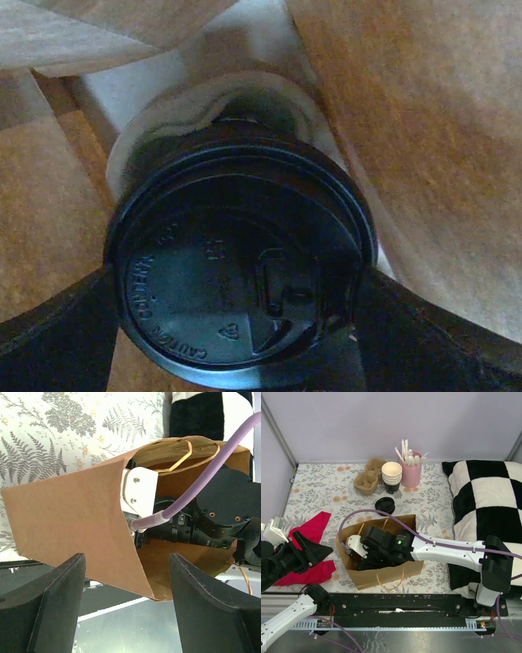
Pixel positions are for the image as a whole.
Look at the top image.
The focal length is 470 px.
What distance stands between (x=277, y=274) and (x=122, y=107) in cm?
14.3

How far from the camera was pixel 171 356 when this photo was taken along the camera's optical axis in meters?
0.143

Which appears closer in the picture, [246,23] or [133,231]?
[133,231]

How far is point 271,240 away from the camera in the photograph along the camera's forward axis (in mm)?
135

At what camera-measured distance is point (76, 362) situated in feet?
0.340

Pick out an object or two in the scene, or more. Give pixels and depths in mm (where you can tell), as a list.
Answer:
- brown paper bag (480, 169)
- round black plastic lid (240, 261): 136 mm

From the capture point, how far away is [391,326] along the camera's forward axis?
0.109 meters

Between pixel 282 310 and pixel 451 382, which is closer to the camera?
pixel 451 382

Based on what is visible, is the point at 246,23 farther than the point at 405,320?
Yes

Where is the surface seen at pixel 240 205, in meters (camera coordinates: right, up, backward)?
(-0.006, -0.003, -0.133)

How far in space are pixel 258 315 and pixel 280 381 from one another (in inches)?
0.96

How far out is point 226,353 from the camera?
143 millimetres

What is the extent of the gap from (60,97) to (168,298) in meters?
0.136

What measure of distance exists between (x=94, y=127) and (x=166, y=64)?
49mm

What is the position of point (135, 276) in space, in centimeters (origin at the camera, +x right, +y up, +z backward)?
(-3.7, -2.4, -13.5)

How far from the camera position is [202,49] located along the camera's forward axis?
23.4 centimetres

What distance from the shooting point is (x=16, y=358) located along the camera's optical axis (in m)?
0.077

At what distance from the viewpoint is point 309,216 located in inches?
5.25
